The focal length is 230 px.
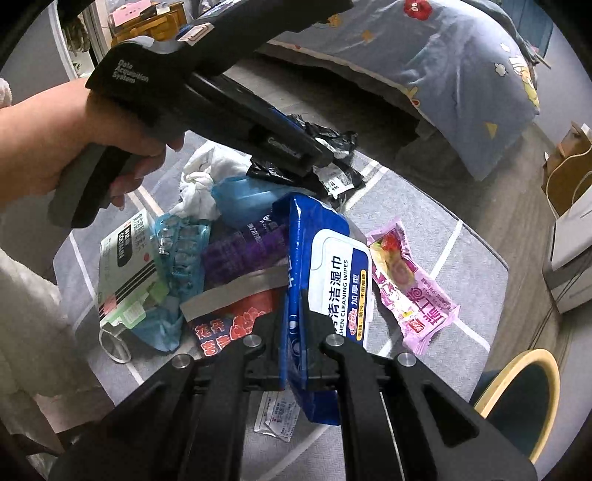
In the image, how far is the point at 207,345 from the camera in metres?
0.15

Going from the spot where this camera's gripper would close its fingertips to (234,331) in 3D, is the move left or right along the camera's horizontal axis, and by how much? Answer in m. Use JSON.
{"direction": "left", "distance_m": 0.045}

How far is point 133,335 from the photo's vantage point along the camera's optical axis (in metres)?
0.17

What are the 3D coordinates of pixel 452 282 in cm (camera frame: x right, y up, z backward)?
(16.7, -4.1, -19.2)

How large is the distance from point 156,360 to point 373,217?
0.843 ft

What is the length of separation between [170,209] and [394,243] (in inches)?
9.27

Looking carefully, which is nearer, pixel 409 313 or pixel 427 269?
pixel 409 313

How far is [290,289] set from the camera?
0.11 metres

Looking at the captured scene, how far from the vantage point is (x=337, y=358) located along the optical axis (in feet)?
0.24

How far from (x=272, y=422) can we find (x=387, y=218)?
221mm

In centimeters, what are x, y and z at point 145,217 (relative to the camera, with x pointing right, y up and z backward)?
(-15.1, 2.6, -19.8)

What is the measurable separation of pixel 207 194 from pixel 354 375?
20.5 centimetres

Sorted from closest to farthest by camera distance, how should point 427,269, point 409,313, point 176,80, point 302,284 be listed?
point 176,80, point 302,284, point 409,313, point 427,269

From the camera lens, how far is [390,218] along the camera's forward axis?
0.23 m

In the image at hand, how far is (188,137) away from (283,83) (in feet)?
2.40

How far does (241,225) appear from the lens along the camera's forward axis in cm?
20.4

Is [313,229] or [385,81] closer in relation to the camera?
[313,229]

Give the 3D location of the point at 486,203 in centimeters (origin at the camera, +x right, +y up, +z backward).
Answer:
(64.1, 13.0, -54.2)

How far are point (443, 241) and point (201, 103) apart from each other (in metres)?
0.25

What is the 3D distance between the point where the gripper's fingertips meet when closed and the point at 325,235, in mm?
45

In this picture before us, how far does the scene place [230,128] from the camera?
0.09 metres

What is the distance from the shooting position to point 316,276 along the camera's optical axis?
125 mm

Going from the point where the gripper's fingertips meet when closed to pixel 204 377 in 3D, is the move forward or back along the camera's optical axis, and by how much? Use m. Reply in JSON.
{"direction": "back", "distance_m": 0.064}

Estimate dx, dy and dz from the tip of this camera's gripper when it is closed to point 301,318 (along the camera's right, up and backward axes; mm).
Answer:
(3, 3, 33)

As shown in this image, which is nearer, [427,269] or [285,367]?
[285,367]

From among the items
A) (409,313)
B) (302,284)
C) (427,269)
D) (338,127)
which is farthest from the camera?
(338,127)

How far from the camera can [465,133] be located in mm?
336
